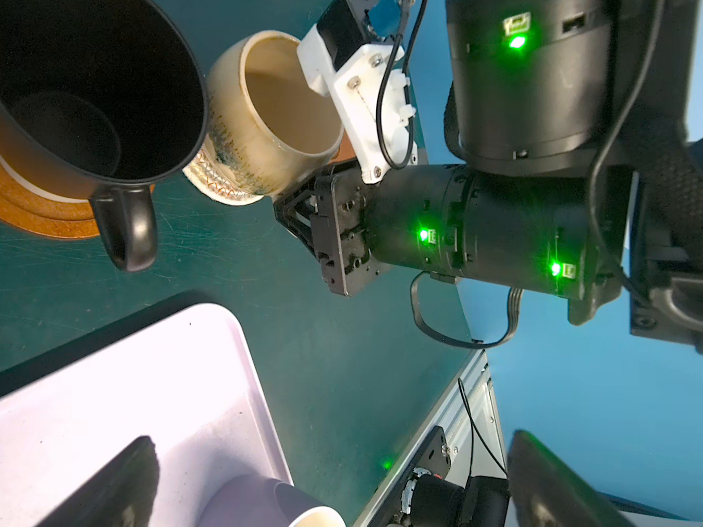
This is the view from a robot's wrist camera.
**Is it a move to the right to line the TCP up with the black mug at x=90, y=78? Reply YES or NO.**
NO

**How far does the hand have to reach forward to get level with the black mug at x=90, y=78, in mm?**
around 169 millimeters

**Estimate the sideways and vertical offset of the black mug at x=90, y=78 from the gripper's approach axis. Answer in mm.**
left by 142 millimeters, up by 77 millimeters

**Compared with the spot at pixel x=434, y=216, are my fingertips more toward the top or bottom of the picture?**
bottom

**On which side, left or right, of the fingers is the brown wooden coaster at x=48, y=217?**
left

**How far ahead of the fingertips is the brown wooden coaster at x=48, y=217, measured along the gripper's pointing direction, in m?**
around 0.136 meters

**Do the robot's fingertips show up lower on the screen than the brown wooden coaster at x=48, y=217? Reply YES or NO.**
YES

